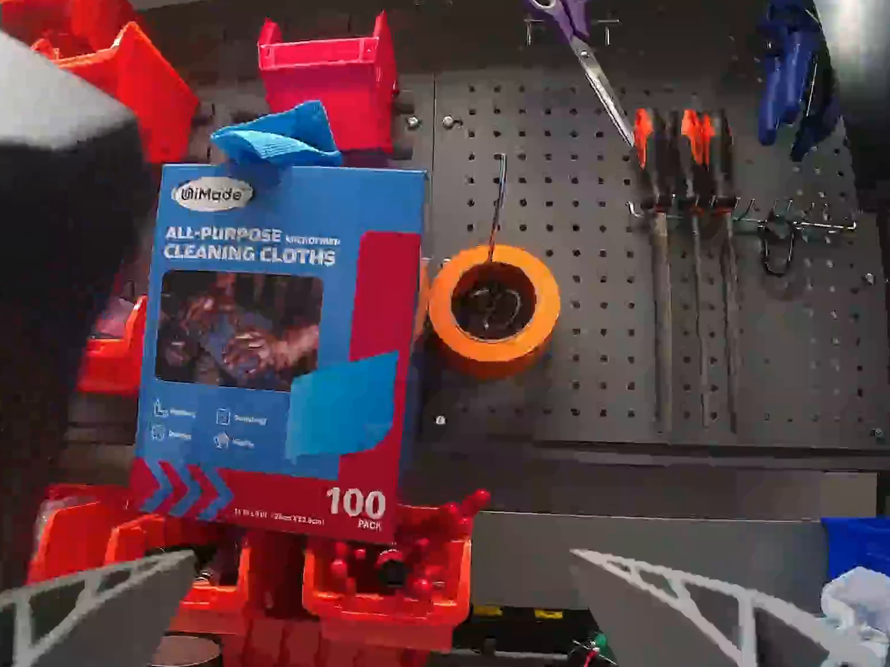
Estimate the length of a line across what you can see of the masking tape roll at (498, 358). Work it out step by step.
Real size ≈ 12.0 cm
Opposite edges: (471, 248), (521, 371)
Size in the image = √((521 - 471)² + (371 - 248)²) = 133 px
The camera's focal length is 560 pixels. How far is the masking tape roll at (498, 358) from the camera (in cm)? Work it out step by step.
Depth = focal length × real size / size in the image = 560 × 12.0 / 133 = 50.5 cm
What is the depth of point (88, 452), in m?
0.581
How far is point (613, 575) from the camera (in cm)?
9.4
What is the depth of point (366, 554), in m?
0.354
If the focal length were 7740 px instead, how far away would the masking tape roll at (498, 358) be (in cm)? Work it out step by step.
Depth = focal length × real size / size in the image = 7740 × 12.0 / 133 = 698.3 cm
